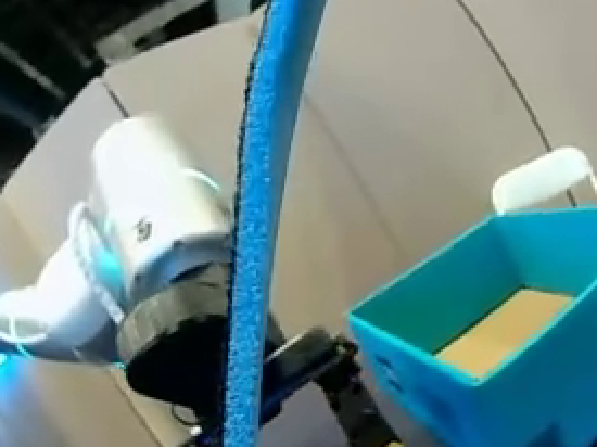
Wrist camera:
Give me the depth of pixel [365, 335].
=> It's 22.6 in away.
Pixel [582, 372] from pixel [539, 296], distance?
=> Around 14.0 in.
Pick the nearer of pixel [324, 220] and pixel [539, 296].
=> Pixel [539, 296] sits closer.
